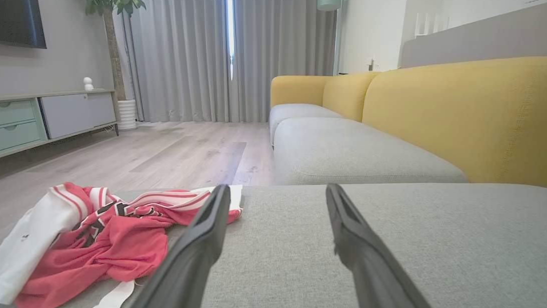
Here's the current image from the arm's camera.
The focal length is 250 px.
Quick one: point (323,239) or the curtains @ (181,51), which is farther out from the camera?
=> The curtains @ (181,51).
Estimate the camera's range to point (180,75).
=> About 3.64 m.
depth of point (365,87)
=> About 1.74 m.
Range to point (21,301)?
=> About 0.22 m.
